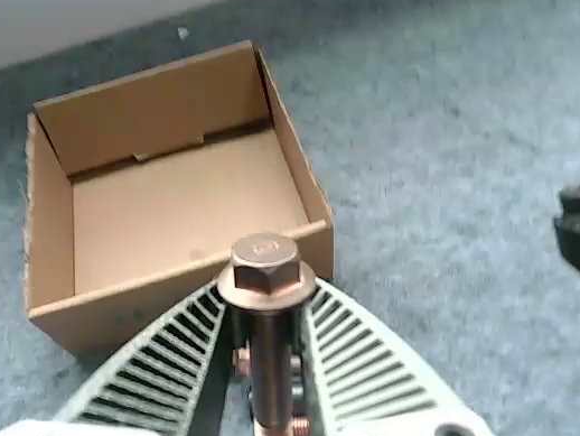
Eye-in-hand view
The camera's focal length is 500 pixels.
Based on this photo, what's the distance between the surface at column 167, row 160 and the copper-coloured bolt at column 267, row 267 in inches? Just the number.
10
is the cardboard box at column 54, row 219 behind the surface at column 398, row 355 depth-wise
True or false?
true
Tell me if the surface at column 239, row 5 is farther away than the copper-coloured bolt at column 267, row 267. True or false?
true
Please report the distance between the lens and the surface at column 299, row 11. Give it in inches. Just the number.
17
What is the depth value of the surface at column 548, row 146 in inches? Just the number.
13
